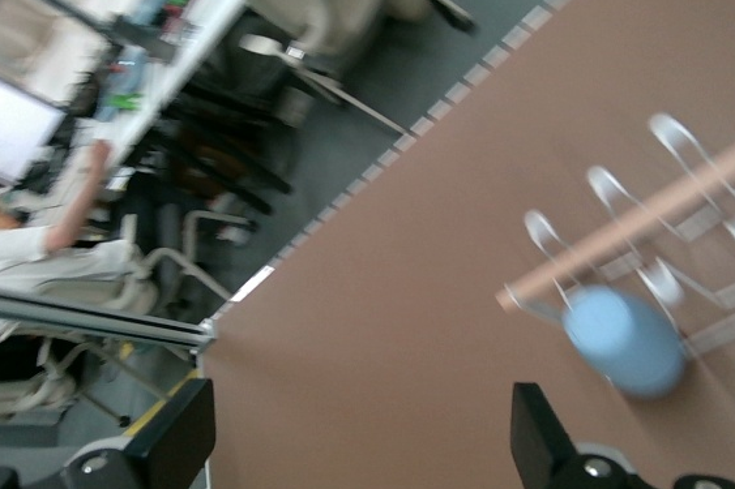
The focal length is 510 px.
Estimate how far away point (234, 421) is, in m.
0.894
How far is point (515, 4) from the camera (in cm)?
181.4
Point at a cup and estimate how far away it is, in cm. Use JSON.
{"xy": [623, 340], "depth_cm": 38.3}
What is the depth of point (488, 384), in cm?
60.7
